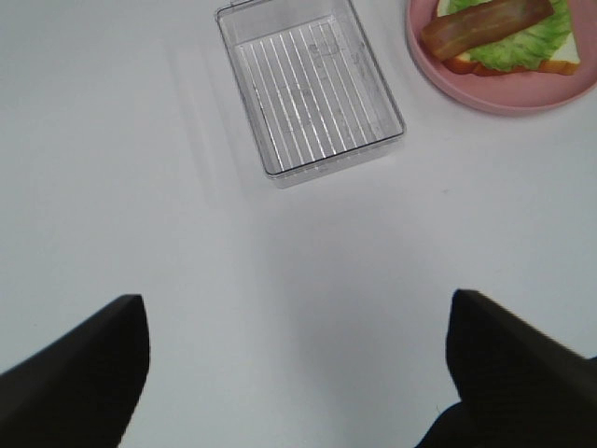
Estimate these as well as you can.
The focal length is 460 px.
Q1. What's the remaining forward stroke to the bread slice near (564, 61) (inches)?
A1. Something like 14.1 in.

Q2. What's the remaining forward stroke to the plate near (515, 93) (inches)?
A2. Something like 14.2 in.

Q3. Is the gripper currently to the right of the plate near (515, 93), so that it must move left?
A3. no

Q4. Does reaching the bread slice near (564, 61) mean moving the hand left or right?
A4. Confirmed: right.

